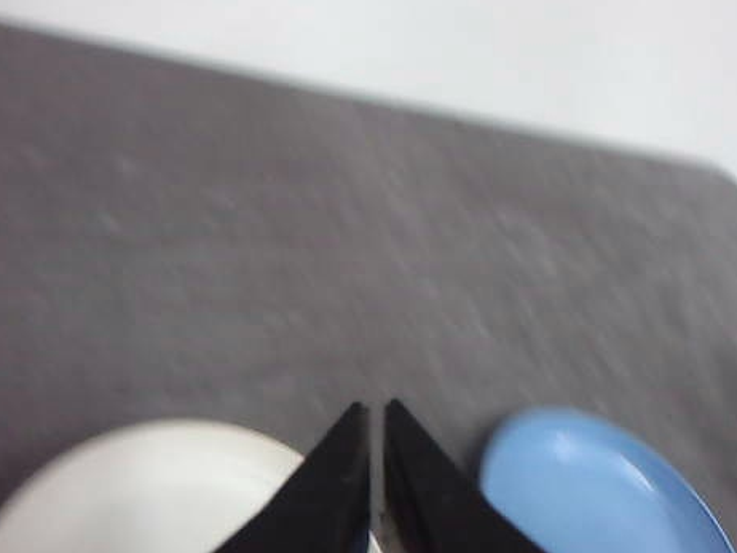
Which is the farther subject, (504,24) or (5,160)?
(504,24)

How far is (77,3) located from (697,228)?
787 millimetres

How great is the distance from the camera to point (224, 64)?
0.756 m

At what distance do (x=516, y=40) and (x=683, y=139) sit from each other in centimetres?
39.3

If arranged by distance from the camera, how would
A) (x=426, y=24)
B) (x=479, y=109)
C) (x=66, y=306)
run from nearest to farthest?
(x=66, y=306)
(x=426, y=24)
(x=479, y=109)

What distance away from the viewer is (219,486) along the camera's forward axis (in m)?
0.412

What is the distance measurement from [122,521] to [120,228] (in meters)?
0.226

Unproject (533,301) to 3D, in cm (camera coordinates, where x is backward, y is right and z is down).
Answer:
(-67.9, 15.5, 2.4)

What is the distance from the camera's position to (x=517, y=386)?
22.96 inches

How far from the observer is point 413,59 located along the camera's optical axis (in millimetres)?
831

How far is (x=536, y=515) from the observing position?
1.594 ft

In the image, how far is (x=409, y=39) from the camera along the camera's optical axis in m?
0.807

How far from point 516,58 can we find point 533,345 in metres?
0.409

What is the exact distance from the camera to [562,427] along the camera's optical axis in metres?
0.533

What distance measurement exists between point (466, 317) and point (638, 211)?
0.420 meters

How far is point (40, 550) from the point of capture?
351 millimetres

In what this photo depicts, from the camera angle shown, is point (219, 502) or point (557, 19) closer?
point (219, 502)

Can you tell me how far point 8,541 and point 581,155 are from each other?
83.8cm

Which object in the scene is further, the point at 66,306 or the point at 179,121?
the point at 179,121

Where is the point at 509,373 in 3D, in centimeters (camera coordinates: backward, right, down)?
(-59.1, 11.5, 7.9)

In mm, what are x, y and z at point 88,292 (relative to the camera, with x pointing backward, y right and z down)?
(-476, -182, 10)

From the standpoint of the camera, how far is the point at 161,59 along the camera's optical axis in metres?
0.723

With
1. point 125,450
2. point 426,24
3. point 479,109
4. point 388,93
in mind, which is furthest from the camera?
point 479,109
